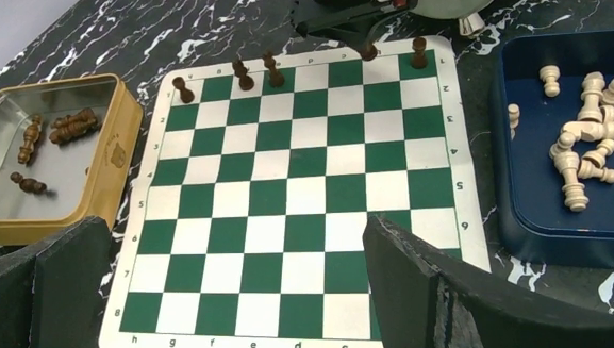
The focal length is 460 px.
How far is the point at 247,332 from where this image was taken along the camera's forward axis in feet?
1.252

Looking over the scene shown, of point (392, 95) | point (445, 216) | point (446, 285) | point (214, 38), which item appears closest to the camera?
point (446, 285)

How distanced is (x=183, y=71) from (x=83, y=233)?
46.6 centimetres

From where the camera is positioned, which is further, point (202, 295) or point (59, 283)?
point (202, 295)

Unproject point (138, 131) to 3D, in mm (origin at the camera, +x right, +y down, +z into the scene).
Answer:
(-196, -49, 519)

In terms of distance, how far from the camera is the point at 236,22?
58.4 centimetres

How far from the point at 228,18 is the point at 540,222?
1.397 ft

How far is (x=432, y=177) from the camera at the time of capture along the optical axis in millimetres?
424

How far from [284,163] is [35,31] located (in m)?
0.495

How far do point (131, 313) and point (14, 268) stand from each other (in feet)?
1.154

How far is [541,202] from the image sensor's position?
1.294 feet

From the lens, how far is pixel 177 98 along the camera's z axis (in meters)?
0.534

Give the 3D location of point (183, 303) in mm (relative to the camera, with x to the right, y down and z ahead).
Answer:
(-111, 116, 404)

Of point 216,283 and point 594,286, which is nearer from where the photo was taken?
point 594,286

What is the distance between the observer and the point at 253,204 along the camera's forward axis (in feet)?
1.449

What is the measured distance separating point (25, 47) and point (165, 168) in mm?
373

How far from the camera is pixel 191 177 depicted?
0.471 metres

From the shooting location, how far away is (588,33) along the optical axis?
40.6cm

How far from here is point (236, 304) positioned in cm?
39.5

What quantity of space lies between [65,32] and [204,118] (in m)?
0.319

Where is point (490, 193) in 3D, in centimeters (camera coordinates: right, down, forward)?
(15.4, 1.6, 40.9)

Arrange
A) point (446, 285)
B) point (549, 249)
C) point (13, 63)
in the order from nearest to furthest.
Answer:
point (446, 285) → point (549, 249) → point (13, 63)

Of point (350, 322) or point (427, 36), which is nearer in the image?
point (350, 322)
